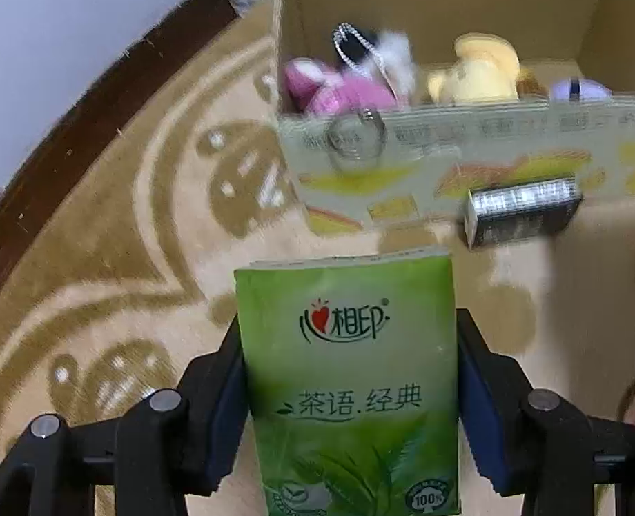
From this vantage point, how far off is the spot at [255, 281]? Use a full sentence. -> The camera sees the spot at [255, 281] at a depth of 9.9 cm.
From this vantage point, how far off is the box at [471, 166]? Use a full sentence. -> The camera sees the box at [471, 166] at a depth of 20.2 cm.
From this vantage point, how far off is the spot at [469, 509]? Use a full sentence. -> The camera sees the spot at [469, 509] at a depth of 18.7 cm.
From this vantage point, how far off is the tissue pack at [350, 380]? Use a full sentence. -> The camera sees the tissue pack at [350, 380] at a depth of 9.5 cm.
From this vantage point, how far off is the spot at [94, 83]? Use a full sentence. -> The camera sees the spot at [94, 83] at a depth of 97.3 cm.
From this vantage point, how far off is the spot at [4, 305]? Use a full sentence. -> The camera sees the spot at [4, 305] at a depth of 28.8 cm.
